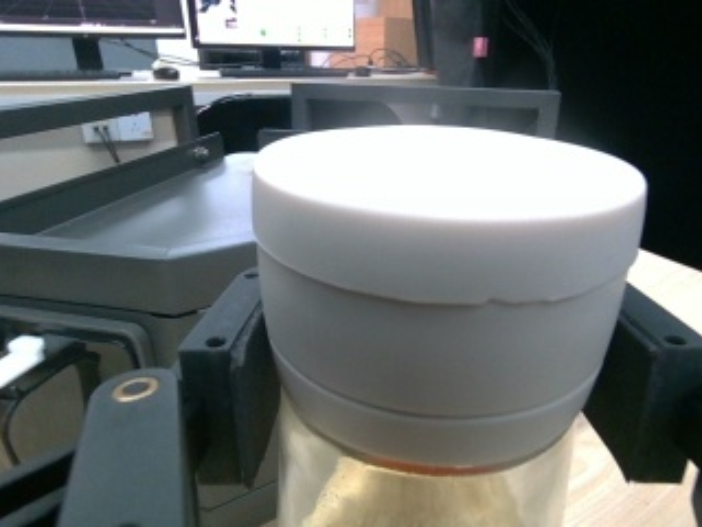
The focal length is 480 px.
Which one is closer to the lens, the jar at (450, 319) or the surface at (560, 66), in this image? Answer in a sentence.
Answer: Comparing the jar at (450, 319) with the surface at (560, 66), the nearer to the camera is the jar at (450, 319).
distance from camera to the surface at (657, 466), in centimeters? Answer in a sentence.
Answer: From where the picture was taken, the surface at (657, 466) is about 7.3 centimeters away.
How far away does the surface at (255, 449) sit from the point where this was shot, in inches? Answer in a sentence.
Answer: The surface at (255, 449) is at a depth of 3.1 inches.
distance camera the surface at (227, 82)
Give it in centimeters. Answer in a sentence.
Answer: In this image, the depth of the surface at (227, 82) is roughly 150.0 centimeters.
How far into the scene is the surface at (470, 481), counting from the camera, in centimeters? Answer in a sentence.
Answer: The range from the camera to the surface at (470, 481) is 6.9 centimeters.
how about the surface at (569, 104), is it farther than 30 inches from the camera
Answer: yep
